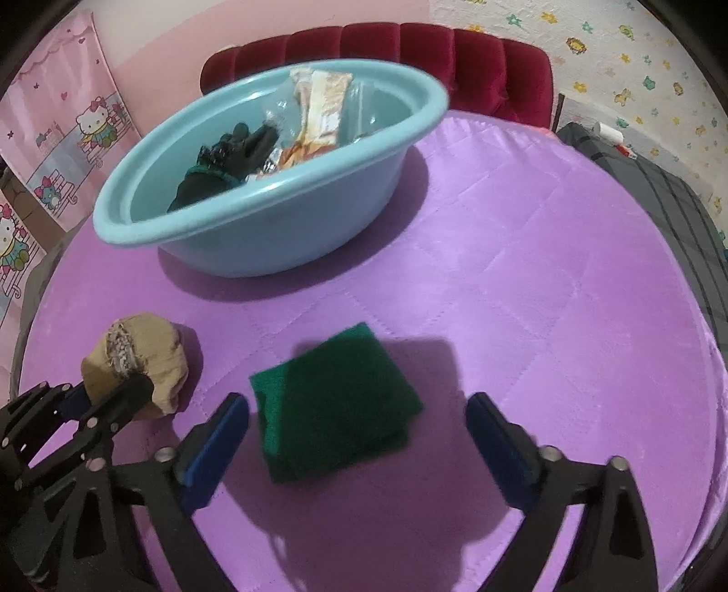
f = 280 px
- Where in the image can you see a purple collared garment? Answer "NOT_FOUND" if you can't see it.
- NOT_FOUND
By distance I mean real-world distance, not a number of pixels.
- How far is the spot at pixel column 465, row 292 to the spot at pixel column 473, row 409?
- They're about 9 centimeters apart.
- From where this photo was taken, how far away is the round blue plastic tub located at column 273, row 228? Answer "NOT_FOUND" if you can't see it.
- Depth: 12 centimeters.
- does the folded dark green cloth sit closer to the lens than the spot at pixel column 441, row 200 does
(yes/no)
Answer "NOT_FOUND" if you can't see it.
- Yes
